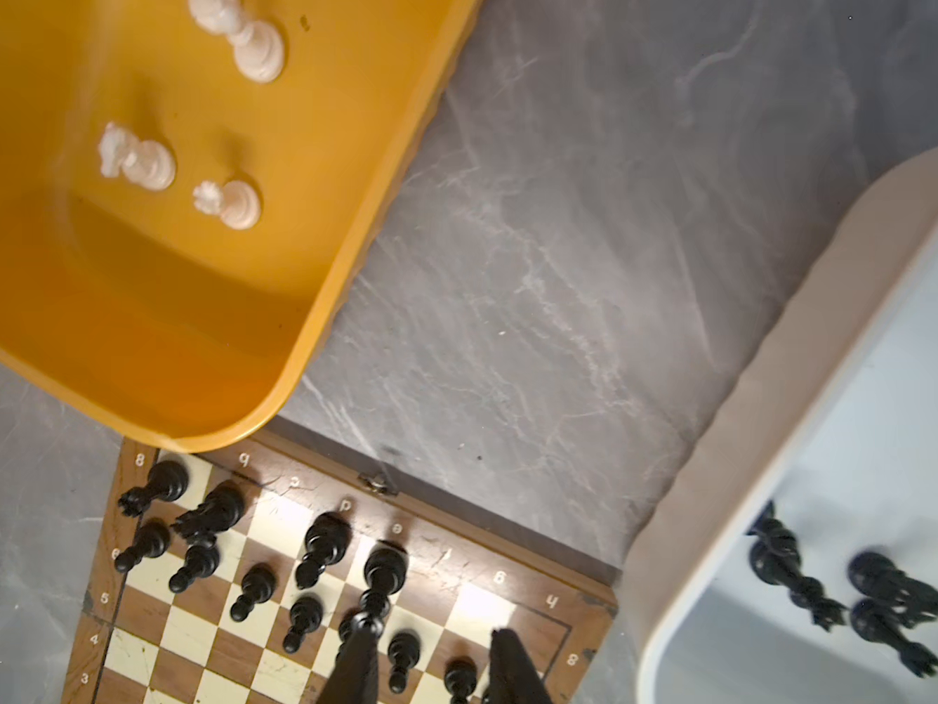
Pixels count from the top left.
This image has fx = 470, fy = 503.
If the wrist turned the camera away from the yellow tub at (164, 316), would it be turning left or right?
right
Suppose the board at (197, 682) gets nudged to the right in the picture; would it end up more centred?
yes
